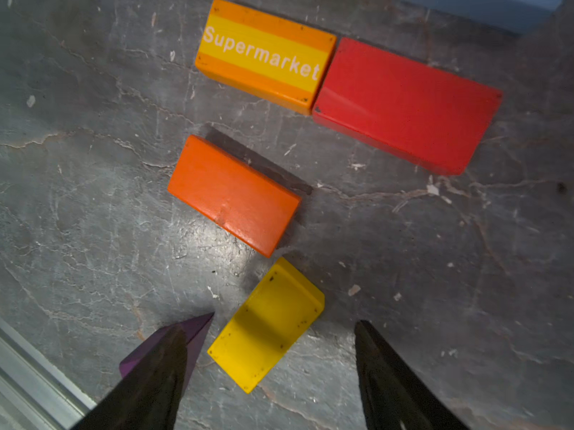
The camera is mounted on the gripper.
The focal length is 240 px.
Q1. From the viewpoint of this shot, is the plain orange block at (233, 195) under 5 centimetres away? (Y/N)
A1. N.

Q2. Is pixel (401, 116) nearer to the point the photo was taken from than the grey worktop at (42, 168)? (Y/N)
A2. Y.

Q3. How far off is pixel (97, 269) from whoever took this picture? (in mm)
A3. Somewhere near 144 millimetres.

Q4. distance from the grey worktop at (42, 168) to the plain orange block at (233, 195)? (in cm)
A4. Around 14.0 centimetres.

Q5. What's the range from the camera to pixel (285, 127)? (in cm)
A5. Depth: 11.5 centimetres.

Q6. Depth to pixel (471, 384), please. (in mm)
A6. It's about 115 millimetres away.

